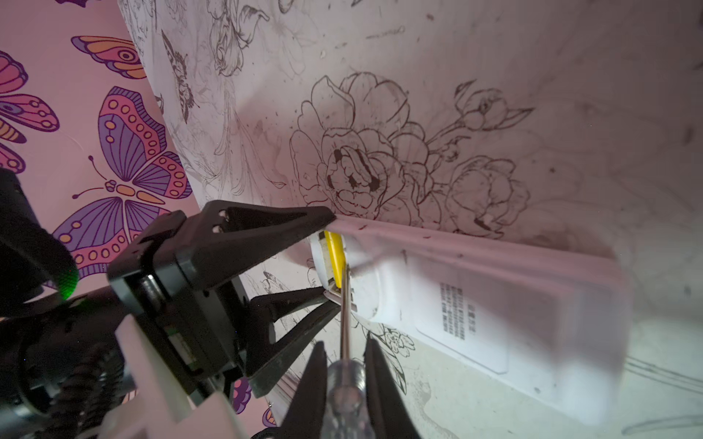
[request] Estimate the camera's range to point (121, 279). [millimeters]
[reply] Close to 103 millimeters.
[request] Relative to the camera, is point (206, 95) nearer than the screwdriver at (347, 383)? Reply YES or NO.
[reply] NO
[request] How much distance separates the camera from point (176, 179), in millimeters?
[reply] Close to 448 millimeters.
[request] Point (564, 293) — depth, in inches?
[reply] The camera is 2.9 inches from point (564, 293).
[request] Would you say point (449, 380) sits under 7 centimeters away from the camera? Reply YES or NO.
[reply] NO
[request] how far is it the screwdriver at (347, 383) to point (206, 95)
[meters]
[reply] About 0.271 meters, straight-line.
